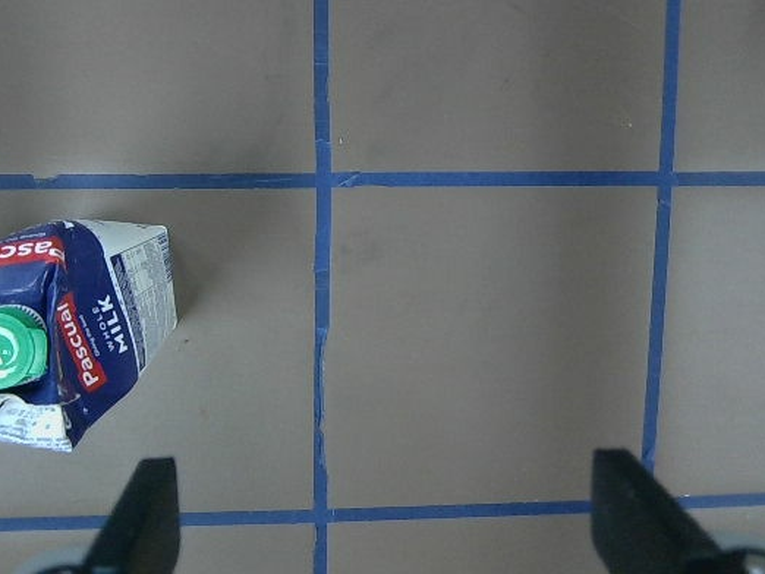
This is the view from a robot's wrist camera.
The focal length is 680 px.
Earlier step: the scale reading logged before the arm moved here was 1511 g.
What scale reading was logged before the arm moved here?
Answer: The logged scale reading was 1511 g.
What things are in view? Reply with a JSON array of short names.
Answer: ["milk carton", "blue tape lines", "gripper fingers", "grey-brown surface"]
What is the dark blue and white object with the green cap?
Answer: It is a carton of Pascual whole milk.
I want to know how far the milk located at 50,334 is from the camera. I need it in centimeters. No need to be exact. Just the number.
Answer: 27
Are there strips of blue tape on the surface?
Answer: Yes, strips of blue tape run across the surface.
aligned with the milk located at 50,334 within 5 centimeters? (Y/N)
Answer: N
